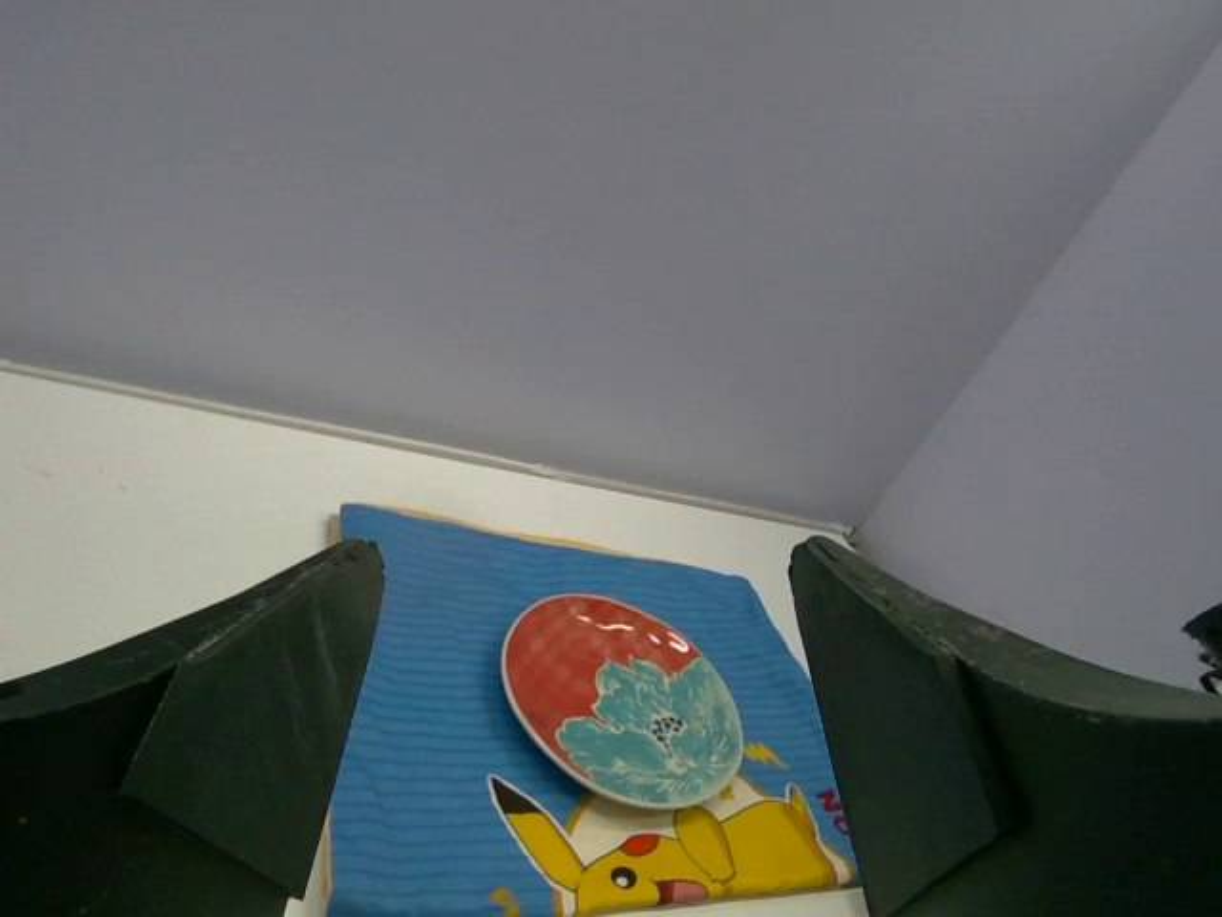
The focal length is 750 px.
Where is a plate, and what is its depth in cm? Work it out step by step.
Location: (619, 698)
Edge pixels: (517, 617), (724, 786)
Span in pixels = sqrt((724 - 517)^2 + (786 - 617)^2) = 267 px
Actual span ≈ 21.3 cm
Distance = focal length * actual span / span in pixels = 750 * 21.3 / 267 = 59.8 cm
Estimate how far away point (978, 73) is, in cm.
78.6
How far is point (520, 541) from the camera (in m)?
0.740
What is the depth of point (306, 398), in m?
0.776
